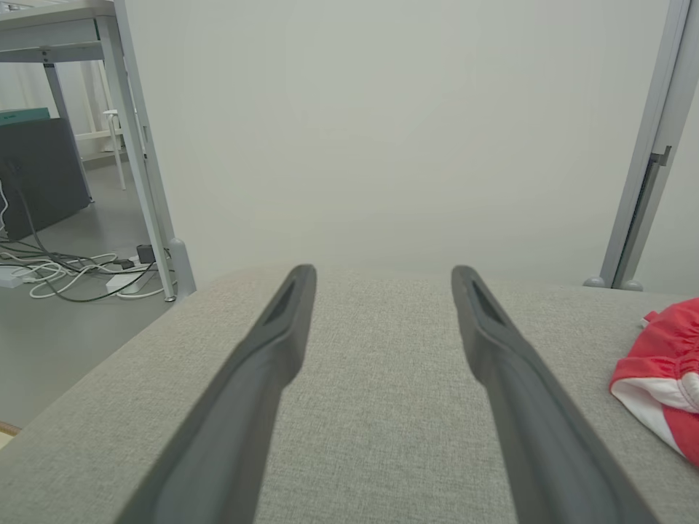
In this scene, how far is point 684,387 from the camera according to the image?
20.8cm

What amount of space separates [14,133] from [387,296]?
2050 mm

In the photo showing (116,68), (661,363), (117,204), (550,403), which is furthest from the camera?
(117,204)

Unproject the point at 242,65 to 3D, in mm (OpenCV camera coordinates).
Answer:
(-213, -394, 724)

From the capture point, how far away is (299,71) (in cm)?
69.1

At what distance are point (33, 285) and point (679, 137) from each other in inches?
77.86

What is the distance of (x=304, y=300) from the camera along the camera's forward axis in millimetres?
97

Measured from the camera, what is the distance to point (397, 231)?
0.77 meters

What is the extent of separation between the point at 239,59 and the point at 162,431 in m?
0.70

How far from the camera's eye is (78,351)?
1.08 metres

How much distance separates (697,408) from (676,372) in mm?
27

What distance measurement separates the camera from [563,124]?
0.58 m

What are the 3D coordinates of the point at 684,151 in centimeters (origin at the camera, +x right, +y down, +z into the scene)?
(57.8, -19.2, 53.4)

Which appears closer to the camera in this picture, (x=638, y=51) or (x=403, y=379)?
(x=403, y=379)

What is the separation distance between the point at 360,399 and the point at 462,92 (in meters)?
0.56

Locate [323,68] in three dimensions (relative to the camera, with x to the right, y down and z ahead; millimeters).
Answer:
(-49, -368, 675)

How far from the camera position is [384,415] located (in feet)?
0.85

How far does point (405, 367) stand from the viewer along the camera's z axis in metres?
0.30

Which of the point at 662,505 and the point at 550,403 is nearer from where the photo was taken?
the point at 550,403

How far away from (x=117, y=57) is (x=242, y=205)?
456mm

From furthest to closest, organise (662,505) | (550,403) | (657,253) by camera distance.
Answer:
1. (657,253)
2. (662,505)
3. (550,403)

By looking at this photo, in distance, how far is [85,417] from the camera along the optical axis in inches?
11.75

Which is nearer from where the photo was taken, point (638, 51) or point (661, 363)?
point (661, 363)
